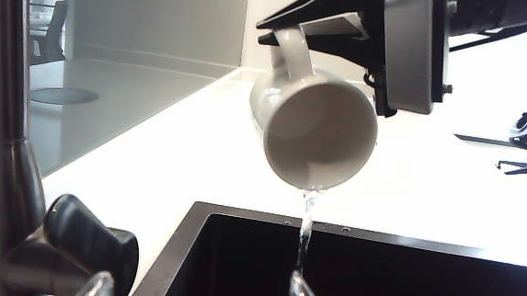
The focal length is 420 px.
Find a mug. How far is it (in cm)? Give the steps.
Location: (315, 119)
Endpoints: (263, 75), (356, 171)
Size in pixels = √((356 - 263)² + (171 - 75)²) = 134 px
Physical size ≈ 11.0 cm
Distance from the camera = focal length · physical size / size in pixels = 420 · 11.0 / 134 = 34.5 cm
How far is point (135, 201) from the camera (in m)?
0.487
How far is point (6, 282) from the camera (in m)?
0.235
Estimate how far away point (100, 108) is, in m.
0.516
